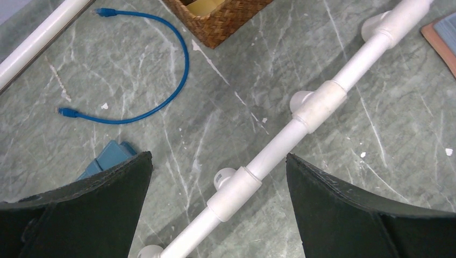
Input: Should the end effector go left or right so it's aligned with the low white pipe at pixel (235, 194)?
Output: Right, as far as I can tell.
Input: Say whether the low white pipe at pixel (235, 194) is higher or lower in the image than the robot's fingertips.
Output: The low white pipe at pixel (235, 194) is lower in the image.
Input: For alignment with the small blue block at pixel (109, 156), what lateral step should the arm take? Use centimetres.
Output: About 16.4 cm left.
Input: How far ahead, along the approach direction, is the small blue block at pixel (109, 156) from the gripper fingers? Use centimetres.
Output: That'd be 9.9 cm.
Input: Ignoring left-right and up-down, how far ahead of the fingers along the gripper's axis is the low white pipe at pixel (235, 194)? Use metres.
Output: Close to 0.032 m.
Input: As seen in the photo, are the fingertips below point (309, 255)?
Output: No.
